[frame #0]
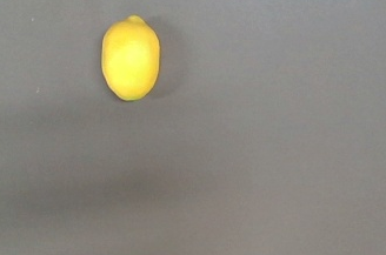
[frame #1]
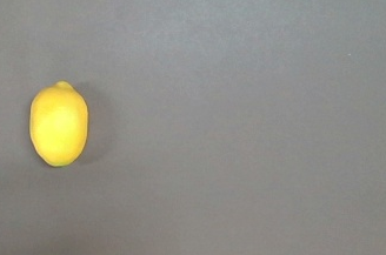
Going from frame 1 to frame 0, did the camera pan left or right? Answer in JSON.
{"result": "left"}
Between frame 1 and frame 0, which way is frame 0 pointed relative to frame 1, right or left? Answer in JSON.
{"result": "left"}
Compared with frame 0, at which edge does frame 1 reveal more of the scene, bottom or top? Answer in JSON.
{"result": "top"}
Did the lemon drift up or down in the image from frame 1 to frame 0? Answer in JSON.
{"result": "up"}
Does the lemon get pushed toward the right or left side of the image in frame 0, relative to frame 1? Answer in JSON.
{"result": "right"}
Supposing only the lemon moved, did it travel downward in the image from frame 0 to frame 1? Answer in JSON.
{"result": "yes"}
